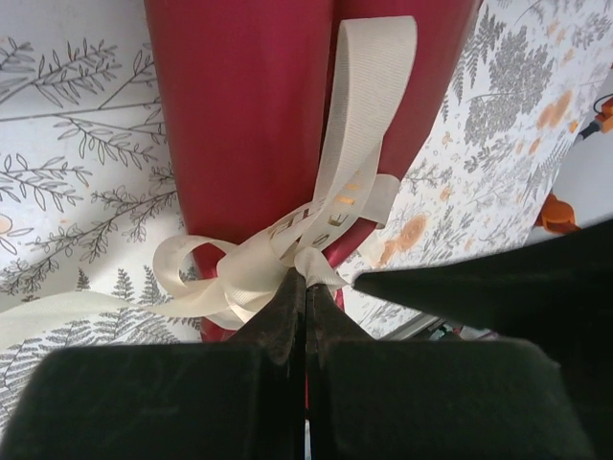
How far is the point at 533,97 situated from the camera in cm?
40.0

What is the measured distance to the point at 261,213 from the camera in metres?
0.16

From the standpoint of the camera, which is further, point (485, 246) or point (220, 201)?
point (485, 246)

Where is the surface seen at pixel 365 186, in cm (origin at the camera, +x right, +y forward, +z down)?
(2.6, 15.6, -1.8)

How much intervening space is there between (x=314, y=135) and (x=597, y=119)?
2.162 feet

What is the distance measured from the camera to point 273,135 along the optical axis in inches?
5.47

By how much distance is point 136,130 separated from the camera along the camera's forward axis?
16.3 cm

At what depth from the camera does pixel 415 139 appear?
18.3cm

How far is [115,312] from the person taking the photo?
0.653 feet

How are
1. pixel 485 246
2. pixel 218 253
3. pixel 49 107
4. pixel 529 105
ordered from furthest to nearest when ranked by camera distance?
pixel 485 246, pixel 529 105, pixel 218 253, pixel 49 107

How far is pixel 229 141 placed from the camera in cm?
13.8

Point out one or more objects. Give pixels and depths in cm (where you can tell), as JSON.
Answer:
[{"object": "crimson paper", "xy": [239, 115], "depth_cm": 13.2}, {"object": "cream ribbon", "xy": [350, 182]}]

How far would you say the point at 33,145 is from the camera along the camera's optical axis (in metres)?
0.14

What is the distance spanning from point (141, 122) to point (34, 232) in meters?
0.06

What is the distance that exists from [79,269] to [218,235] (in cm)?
7.1

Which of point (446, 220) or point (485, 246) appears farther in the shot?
point (485, 246)

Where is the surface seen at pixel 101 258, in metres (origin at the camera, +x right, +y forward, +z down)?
(-0.097, 0.180, 0.013)

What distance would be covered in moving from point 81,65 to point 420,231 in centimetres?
31.8
